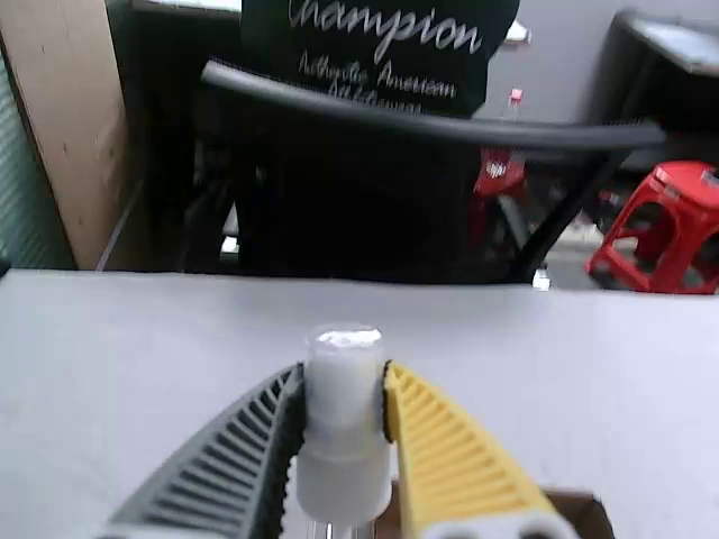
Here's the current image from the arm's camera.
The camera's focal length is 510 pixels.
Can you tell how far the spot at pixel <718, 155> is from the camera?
1.928 meters.
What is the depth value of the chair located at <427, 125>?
Looks like 0.502 meters.
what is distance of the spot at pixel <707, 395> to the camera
About 0.495 meters.
